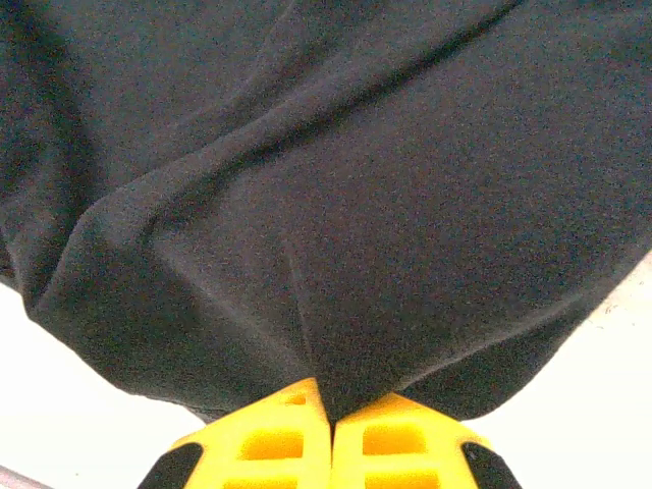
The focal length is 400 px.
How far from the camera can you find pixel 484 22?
13.9cm

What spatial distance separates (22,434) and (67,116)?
0.547 ft

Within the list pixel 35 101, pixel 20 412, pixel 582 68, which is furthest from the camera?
pixel 20 412

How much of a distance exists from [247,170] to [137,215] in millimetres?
43

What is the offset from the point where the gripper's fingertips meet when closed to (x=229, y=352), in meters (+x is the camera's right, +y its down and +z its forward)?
(-0.036, 0.003, 0.053)

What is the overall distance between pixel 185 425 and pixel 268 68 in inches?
6.37

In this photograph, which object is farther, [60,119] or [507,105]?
[60,119]

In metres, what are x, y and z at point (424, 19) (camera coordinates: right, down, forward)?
(0.035, -0.082, 0.143)

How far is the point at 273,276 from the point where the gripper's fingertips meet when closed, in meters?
0.055

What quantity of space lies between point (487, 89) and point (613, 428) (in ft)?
0.435

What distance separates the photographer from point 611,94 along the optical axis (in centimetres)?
13.3

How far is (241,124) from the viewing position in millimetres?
157

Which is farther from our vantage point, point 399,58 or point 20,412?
point 20,412

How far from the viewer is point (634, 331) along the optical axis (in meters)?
0.146

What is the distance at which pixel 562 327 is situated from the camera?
0.138 metres

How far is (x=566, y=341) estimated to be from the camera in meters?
0.151

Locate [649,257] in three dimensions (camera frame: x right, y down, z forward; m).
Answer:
(0.116, 0.003, 0.143)

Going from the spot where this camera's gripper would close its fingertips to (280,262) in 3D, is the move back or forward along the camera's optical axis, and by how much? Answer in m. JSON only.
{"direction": "forward", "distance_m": 0.046}

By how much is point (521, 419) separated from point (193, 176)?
155 millimetres

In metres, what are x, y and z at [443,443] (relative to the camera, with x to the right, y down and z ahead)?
(0.019, 0.031, 0.063)

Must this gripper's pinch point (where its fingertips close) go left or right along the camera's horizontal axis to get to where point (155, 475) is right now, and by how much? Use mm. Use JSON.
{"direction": "left", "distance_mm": 25}

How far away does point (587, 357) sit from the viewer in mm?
149

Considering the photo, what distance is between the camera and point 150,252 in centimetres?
14.9

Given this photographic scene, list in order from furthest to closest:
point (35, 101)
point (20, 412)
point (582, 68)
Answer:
point (20, 412)
point (35, 101)
point (582, 68)

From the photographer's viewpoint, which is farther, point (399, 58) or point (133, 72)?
point (133, 72)

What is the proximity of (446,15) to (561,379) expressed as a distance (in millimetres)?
141

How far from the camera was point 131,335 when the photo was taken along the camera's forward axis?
0.150 meters
